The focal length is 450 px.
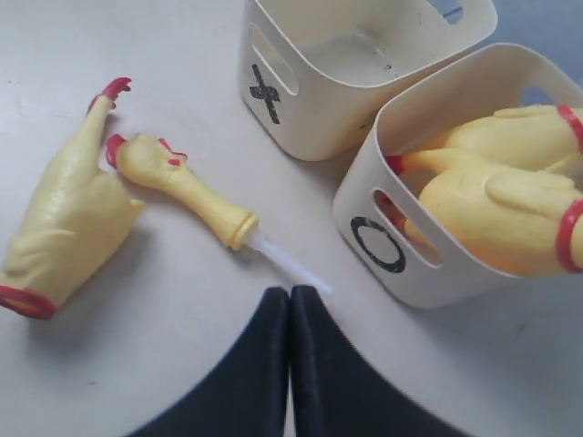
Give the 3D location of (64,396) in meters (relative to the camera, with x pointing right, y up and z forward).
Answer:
(-0.174, -0.152, 0.350)

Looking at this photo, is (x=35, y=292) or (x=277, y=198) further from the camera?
(x=277, y=198)

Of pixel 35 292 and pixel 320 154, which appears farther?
pixel 320 154

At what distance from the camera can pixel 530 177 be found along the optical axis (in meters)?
0.310

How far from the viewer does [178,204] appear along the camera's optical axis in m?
0.446

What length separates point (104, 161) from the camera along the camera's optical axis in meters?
0.451

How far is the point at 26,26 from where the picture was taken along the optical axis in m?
0.506

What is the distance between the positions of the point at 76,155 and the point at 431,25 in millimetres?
436

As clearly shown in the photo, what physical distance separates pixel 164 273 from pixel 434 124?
1.078 feet

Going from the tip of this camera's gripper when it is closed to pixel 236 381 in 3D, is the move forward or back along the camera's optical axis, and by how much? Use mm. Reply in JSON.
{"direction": "back", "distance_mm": 46}

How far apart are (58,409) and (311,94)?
324 millimetres

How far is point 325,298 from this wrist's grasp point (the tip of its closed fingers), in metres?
0.322

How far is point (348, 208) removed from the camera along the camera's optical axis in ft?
1.407

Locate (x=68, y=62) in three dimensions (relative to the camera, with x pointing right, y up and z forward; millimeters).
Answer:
(-242, 150, 496)

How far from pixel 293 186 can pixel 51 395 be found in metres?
0.286

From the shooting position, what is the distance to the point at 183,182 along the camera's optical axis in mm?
426

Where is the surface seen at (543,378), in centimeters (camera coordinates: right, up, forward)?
(24.8, -17.5, 44.3)

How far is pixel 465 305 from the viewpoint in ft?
1.522

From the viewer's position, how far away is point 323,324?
9.4cm

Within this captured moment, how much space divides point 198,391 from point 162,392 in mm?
331

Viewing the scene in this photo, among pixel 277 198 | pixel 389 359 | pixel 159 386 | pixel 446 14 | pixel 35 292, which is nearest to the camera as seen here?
pixel 35 292

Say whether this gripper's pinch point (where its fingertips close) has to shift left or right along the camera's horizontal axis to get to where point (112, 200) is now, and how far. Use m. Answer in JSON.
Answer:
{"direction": "left", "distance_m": 0.143}

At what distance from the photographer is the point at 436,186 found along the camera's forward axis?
352 mm

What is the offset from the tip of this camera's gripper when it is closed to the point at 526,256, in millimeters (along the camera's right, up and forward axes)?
(161, -6, 186)

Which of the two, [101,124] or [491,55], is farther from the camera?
[491,55]

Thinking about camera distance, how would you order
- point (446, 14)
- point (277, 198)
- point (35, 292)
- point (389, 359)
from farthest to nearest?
1. point (446, 14)
2. point (277, 198)
3. point (389, 359)
4. point (35, 292)

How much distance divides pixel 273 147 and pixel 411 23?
25.5 cm
